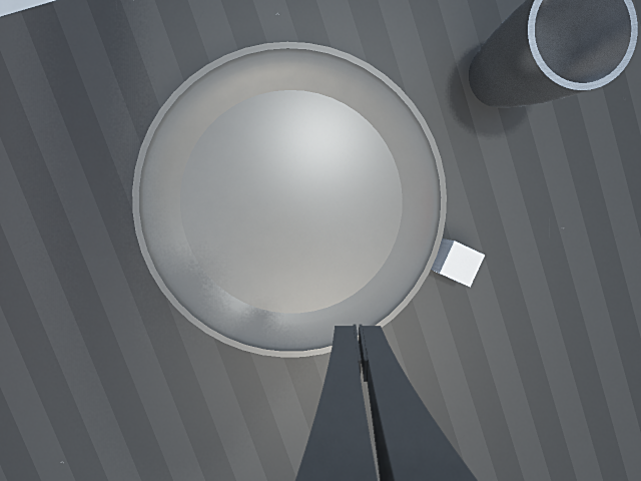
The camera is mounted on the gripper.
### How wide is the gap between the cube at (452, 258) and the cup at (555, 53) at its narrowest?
Approx. 108 millimeters.

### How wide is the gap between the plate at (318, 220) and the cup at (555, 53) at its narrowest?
Approx. 49 millimeters.

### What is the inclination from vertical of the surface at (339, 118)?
Approx. 90 degrees.

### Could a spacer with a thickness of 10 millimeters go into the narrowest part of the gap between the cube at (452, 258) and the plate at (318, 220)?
Nope.

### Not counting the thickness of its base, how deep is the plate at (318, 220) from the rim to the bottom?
Approx. 15 millimeters.

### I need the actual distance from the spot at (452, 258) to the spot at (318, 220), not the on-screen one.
Approx. 106 millimeters.

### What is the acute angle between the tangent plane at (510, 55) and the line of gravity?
Approx. 2 degrees.

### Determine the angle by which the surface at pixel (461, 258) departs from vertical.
Approx. 90 degrees.

